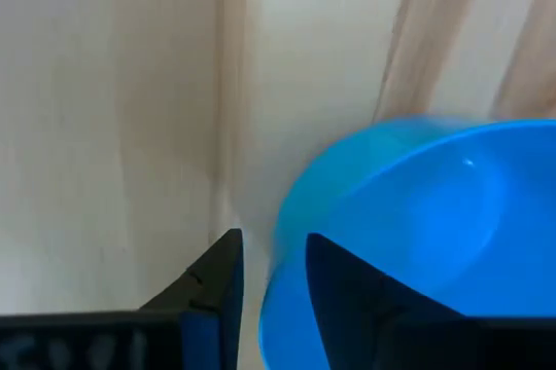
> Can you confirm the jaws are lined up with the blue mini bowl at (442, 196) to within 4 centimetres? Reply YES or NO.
NO
